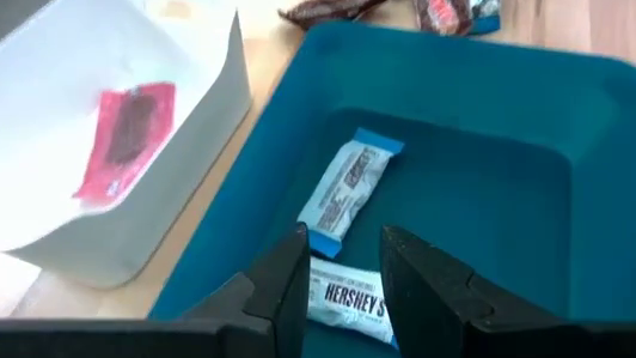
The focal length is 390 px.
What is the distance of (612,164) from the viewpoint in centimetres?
20.5

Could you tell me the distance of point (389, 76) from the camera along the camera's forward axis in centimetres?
25.7

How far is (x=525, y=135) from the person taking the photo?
0.255 meters

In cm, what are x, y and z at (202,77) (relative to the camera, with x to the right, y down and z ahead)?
(-9.3, -8.2, 30.9)

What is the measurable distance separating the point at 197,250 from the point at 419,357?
4.72 inches

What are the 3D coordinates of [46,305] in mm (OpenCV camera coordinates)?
(-163, 76, 228)

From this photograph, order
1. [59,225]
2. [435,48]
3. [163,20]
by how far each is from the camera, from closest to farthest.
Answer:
[59,225] → [435,48] → [163,20]

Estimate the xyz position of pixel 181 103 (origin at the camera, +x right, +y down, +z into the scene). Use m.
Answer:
(-0.109, -0.060, 0.303)

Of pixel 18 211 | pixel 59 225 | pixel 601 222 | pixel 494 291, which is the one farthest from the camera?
pixel 18 211

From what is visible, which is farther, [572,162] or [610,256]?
[572,162]

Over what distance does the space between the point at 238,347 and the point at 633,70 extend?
242 mm

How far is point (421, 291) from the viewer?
0.076m

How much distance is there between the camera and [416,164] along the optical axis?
0.256 m

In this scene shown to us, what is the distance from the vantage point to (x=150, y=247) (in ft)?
0.768

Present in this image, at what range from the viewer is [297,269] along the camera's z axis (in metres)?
0.079

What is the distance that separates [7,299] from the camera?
231 mm

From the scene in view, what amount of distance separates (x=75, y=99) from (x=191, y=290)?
206 mm

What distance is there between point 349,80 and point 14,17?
8.535 feet

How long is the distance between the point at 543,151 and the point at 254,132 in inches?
7.37

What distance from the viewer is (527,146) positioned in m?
0.255

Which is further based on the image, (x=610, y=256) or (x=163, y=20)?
(x=163, y=20)

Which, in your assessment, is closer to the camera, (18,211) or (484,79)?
(484,79)

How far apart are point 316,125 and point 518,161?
0.442 feet
